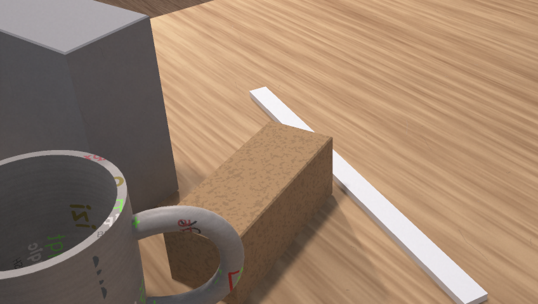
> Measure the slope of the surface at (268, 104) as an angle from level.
1°
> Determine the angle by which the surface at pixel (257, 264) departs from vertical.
0°
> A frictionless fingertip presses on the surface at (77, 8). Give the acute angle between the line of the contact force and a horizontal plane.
90°
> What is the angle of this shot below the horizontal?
34°
